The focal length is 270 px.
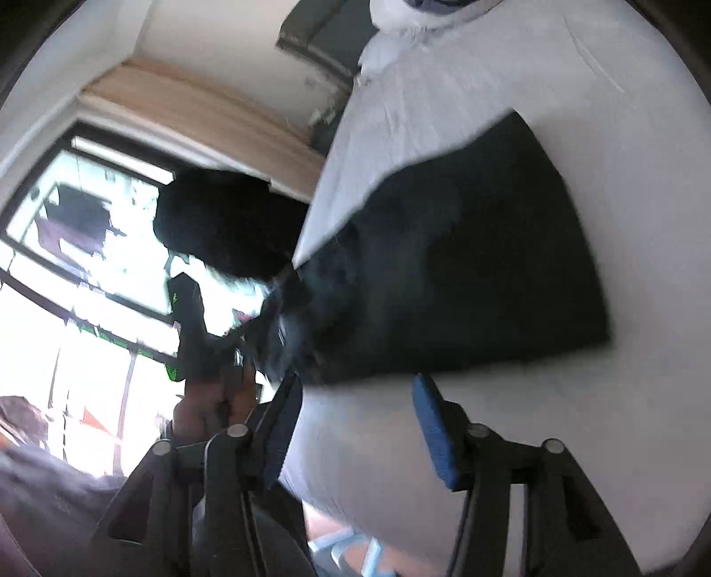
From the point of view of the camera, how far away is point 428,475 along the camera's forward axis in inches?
5.52

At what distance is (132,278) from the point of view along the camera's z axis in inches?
69.69

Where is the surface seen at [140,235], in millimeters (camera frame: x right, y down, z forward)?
(-1928, -616, 1843)

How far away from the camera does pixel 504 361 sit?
138 mm

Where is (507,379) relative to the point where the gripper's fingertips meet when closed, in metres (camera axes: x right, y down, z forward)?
(0.086, 0.006, 0.003)

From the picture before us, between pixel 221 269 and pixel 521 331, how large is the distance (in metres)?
1.238

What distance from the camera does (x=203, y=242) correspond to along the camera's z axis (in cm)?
104.8

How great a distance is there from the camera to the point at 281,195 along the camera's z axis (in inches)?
48.72

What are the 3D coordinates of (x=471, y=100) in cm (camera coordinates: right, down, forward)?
(16.4, -28.3, 27.3)

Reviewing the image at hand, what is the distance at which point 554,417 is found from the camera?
10.0 centimetres

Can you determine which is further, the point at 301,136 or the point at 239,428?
the point at 301,136

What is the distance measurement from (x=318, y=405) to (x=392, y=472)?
0.119 metres

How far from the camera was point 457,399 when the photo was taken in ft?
0.499

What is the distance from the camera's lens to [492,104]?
23.5cm

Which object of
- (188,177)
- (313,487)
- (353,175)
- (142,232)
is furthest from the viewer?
(142,232)

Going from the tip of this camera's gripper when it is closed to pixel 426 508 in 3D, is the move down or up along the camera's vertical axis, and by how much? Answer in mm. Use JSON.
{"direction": "down", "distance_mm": 89}

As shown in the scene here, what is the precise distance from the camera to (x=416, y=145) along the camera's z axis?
1.135ft

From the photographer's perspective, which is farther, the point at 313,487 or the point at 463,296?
the point at 313,487

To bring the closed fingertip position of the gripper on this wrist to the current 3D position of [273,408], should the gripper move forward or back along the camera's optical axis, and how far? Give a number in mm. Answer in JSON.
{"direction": "back", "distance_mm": 39}

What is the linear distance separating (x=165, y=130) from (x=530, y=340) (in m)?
2.073

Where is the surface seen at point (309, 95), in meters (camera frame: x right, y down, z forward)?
(-0.333, -1.594, 1.606)

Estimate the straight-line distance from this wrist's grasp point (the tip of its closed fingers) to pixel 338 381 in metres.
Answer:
0.131

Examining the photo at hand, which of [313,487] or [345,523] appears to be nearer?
[345,523]

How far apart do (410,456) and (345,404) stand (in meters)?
0.087

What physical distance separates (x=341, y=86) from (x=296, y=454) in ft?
6.871

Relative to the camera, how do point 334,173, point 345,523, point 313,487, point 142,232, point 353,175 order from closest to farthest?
point 345,523 < point 313,487 < point 353,175 < point 334,173 < point 142,232

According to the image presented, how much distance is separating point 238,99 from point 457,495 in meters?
2.422
